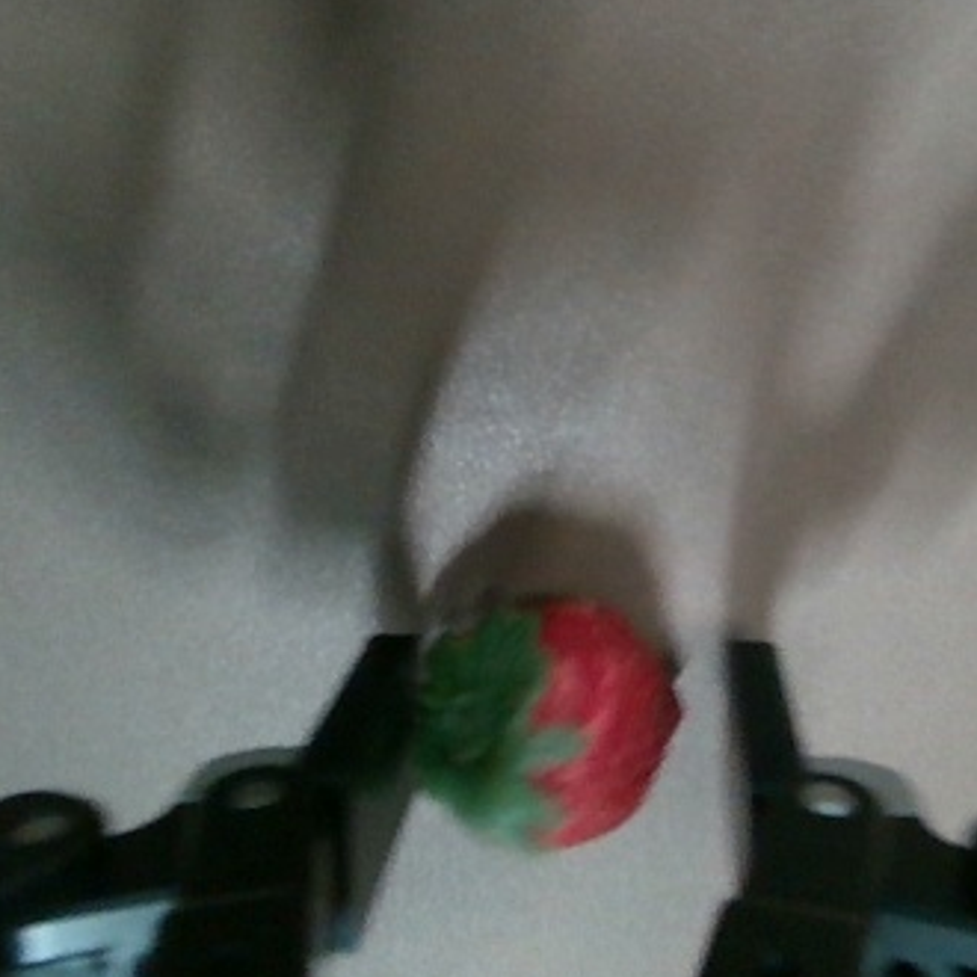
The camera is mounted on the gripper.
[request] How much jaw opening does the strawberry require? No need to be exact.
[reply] 33 mm
